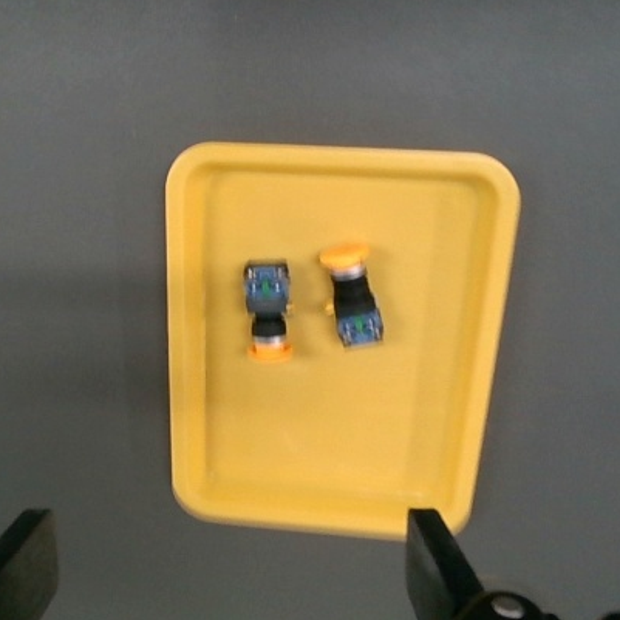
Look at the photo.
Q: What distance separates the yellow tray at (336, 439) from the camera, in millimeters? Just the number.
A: 546
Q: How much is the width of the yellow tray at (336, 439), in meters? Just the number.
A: 0.266
